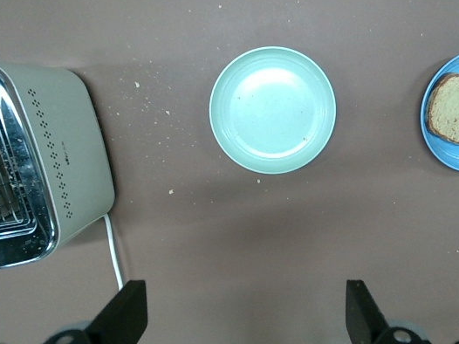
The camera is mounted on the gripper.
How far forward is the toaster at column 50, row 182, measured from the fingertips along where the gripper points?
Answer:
The approach depth from the fingertips to the toaster at column 50, row 182 is about 0.239 meters.
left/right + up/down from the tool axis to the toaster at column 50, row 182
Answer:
Aiming the tool tip at the toaster at column 50, row 182 without moving forward requires 0.252 meters to the left and 0.014 meters up.
